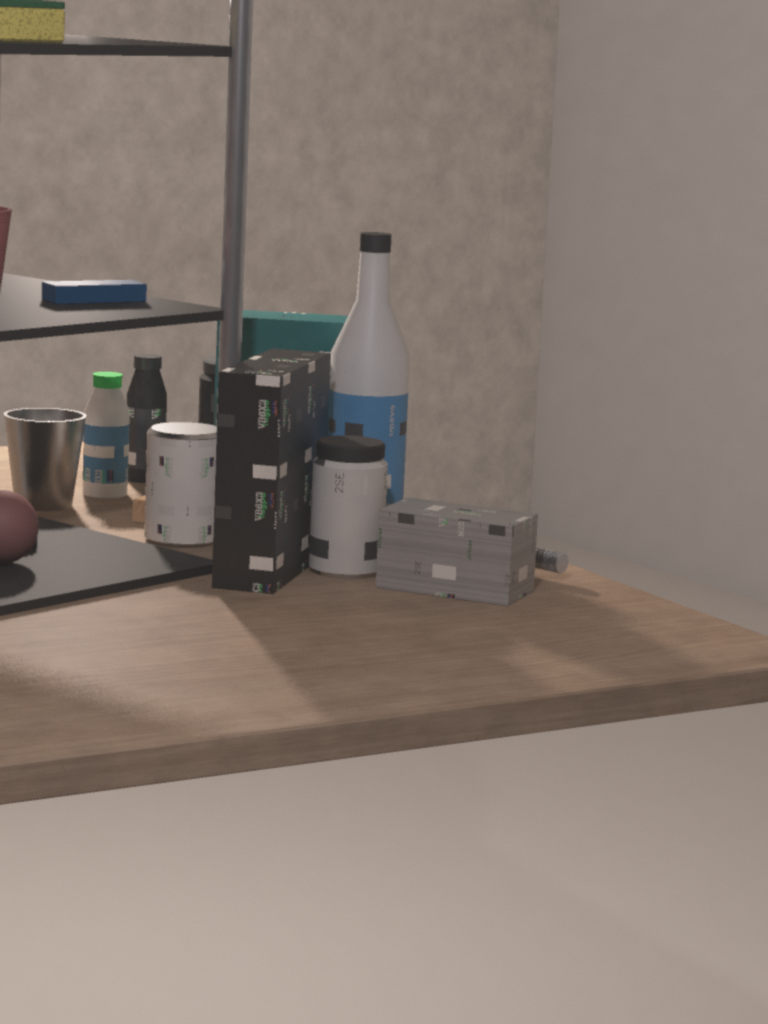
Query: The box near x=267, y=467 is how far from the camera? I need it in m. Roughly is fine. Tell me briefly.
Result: Approximately 2.3 m.
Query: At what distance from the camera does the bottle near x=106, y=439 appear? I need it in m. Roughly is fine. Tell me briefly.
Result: Roughly 2.7 m.
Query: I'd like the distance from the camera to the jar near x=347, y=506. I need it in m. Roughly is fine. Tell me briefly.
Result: Somewhere near 2.4 m.
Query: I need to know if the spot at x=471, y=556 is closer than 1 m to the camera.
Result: Nope
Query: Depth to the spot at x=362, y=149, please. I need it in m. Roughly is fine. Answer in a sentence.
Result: That's 6.0 m.
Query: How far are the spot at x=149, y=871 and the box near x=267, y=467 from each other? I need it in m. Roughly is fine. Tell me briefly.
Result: Around 1.8 m.
